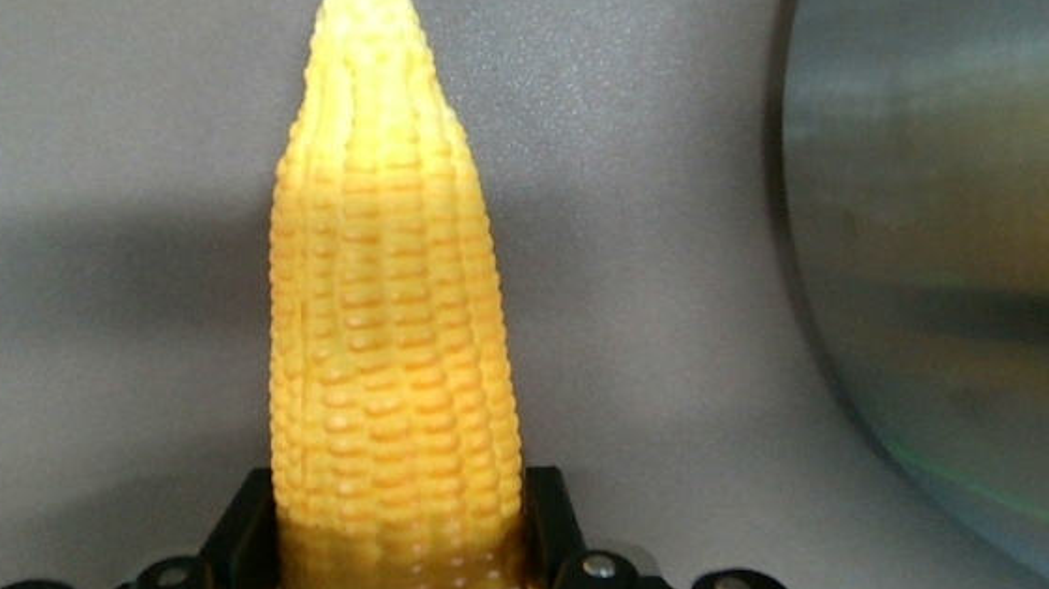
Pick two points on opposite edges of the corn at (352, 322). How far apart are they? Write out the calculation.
True span ~ 4.3 cm
Edge pixels: (272, 328), (499, 312)
Span in the image = sqrt((499 - 272)**2 + (328 - 312)**2) = 228 px
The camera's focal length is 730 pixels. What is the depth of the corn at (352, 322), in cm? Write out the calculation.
Depth = focal length * true span / span in the image = 730 * 4.3 / 228 = 13.8 cm
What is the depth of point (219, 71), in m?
0.15
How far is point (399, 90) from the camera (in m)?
0.13
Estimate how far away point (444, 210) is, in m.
0.13
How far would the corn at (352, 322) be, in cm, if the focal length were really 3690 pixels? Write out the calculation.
Depth = focal length * true span / span in the image = 3690 * 4.3 / 228 = 69.6 cm
